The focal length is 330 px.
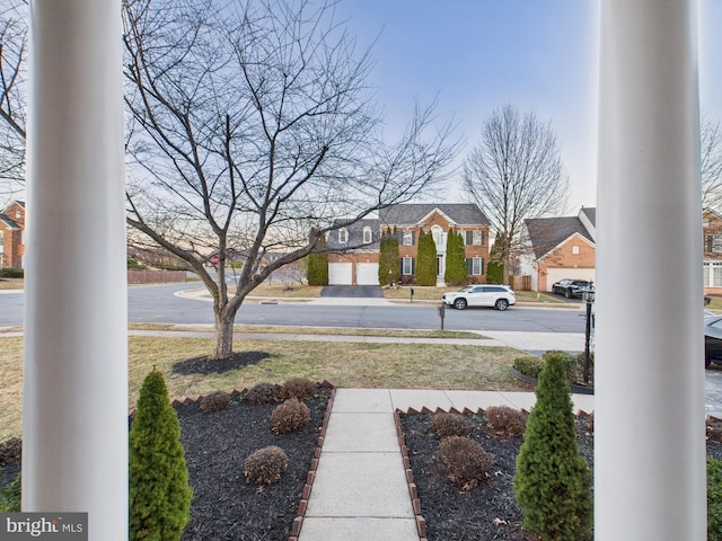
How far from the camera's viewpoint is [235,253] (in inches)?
252

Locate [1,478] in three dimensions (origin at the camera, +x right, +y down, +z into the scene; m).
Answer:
(-3.06, 1.78, 2.79)

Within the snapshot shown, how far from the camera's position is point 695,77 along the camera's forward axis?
1.34m

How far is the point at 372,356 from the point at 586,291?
172 inches

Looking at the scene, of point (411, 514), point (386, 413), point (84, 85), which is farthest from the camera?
point (386, 413)

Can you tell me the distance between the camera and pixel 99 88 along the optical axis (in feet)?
4.46

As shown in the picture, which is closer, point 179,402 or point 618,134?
point 618,134

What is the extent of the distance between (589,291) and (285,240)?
569 centimetres

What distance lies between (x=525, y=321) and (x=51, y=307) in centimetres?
1542

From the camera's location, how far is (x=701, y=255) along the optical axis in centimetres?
128

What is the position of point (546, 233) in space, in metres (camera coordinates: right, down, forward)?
(13.03, -2.57, 22.94)

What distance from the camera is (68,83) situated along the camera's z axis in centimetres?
132

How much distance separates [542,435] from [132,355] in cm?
811

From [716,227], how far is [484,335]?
11981 mm

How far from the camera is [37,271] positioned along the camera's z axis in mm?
1289

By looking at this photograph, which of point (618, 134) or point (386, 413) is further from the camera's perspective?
point (386, 413)

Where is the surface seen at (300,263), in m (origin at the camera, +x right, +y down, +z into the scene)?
(-4.33, -0.53, 23.47)

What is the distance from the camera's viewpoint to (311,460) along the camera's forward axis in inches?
124

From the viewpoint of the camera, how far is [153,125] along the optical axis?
5270mm

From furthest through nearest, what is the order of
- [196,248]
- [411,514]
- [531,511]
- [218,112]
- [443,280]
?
1. [443,280]
2. [196,248]
3. [218,112]
4. [411,514]
5. [531,511]

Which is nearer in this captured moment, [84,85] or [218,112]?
[84,85]

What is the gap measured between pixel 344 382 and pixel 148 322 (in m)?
9.95

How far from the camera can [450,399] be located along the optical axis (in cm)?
495
